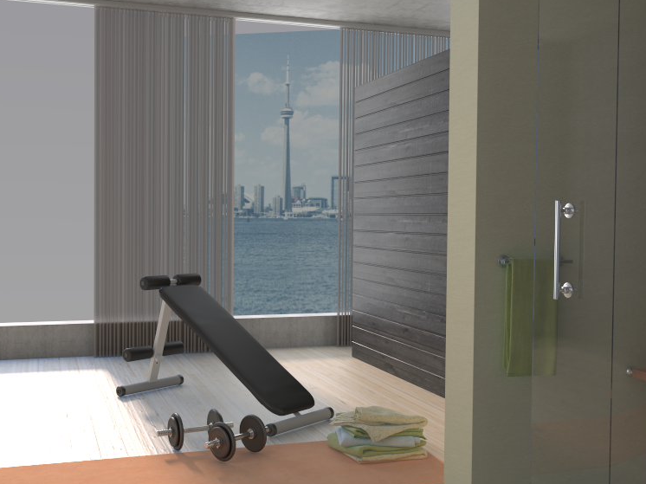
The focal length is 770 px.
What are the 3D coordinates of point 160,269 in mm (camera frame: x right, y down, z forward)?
(-1304, 222, 6104)

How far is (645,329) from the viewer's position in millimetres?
2083

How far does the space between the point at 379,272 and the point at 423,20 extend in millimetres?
2263

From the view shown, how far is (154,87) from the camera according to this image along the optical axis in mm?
6003

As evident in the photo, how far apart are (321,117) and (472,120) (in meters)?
33.2

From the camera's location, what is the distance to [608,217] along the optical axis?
2.21 metres

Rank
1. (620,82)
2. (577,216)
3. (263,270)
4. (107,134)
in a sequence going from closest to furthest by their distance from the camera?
(620,82)
(577,216)
(107,134)
(263,270)

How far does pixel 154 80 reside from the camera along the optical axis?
6.00 m

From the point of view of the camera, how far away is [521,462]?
2912mm

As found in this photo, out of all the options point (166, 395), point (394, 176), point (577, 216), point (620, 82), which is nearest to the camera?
point (620, 82)

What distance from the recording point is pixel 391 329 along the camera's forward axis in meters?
5.48

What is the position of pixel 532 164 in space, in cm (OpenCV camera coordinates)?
(77, -29, 289)

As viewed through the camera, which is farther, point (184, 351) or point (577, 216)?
point (184, 351)

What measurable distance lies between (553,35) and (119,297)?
4.35m

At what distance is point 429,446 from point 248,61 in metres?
34.0

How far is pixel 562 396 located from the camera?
2401 mm

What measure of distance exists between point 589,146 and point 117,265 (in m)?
4.39

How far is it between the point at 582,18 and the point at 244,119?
34623 mm

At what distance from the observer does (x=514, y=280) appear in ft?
9.19

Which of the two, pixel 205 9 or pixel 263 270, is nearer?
pixel 205 9

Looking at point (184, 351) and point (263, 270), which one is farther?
point (263, 270)

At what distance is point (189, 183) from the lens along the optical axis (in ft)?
20.1

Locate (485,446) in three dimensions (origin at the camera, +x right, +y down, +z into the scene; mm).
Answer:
(593, 749, 2855)
